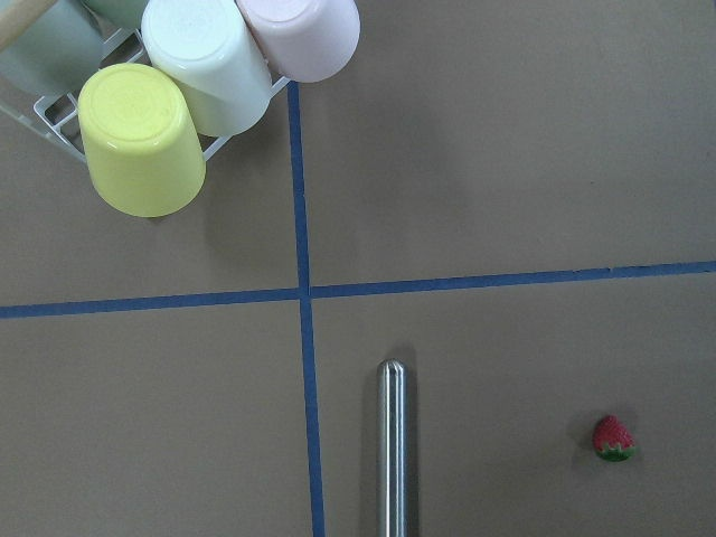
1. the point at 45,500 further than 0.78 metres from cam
no
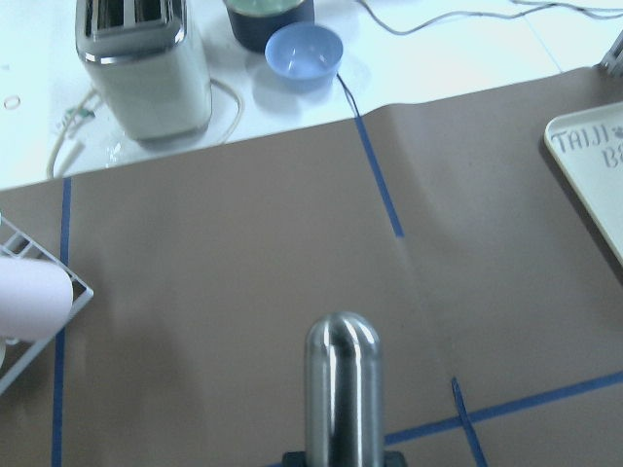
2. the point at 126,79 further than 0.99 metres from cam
no
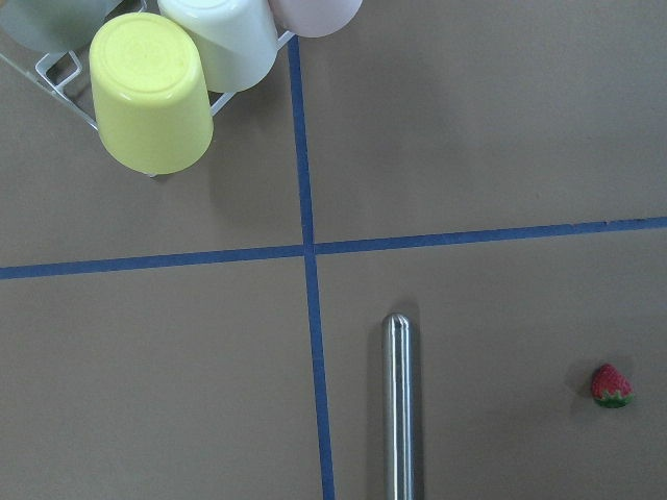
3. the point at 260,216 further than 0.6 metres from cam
no
